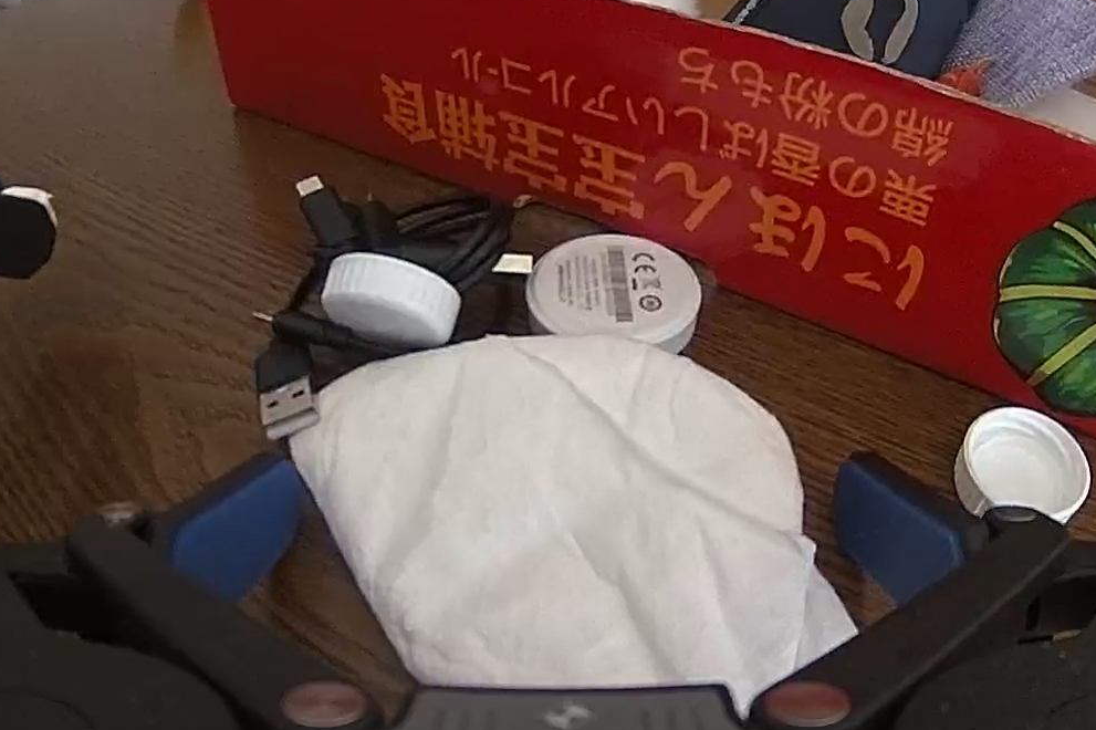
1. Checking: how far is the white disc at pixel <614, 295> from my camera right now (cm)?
About 18.8 cm
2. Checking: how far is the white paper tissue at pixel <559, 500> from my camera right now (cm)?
About 13.0 cm
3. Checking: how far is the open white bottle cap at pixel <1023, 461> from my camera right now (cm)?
About 14.9 cm
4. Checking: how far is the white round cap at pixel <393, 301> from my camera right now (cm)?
About 16.2 cm
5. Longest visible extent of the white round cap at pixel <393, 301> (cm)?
About 2.9 cm
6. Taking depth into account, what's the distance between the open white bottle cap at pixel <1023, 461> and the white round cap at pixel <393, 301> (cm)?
About 13.4 cm
